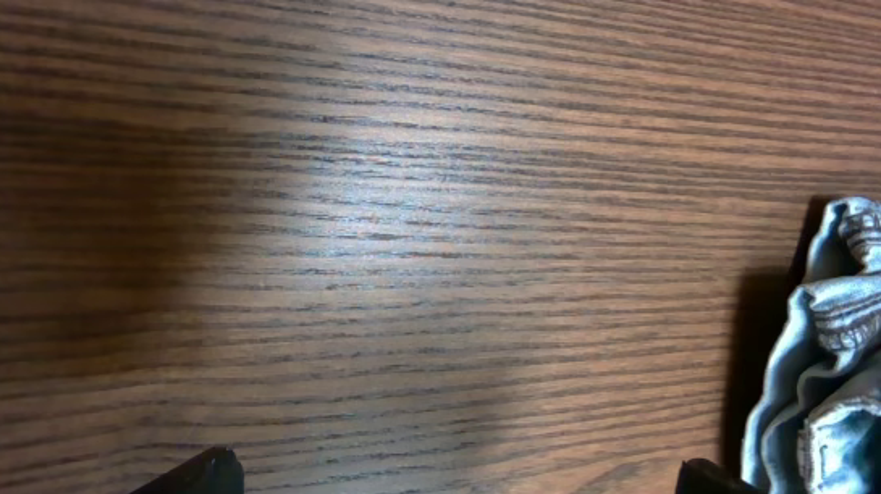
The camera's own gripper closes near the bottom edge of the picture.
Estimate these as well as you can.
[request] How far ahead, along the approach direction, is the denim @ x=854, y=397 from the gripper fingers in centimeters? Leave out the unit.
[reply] 4.7
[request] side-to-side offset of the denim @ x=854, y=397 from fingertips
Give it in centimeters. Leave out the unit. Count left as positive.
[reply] -11.0
